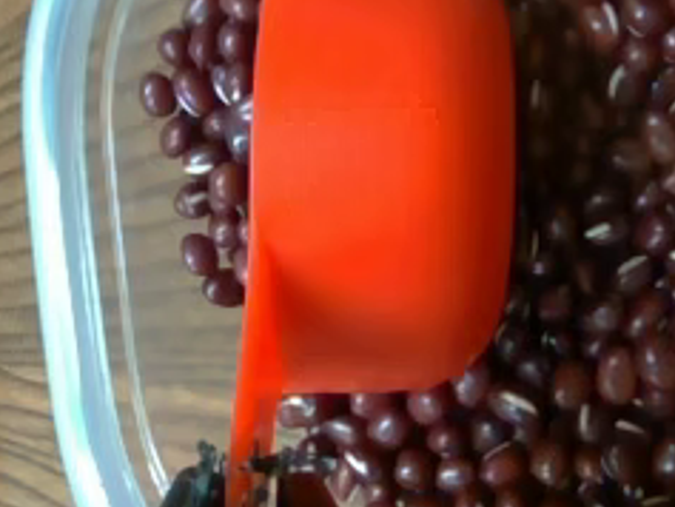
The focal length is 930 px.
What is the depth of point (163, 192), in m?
0.235
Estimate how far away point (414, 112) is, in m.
0.106
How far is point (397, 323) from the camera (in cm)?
11.1
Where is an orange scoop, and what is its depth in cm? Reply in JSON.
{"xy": [385, 66], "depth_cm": 10.7}
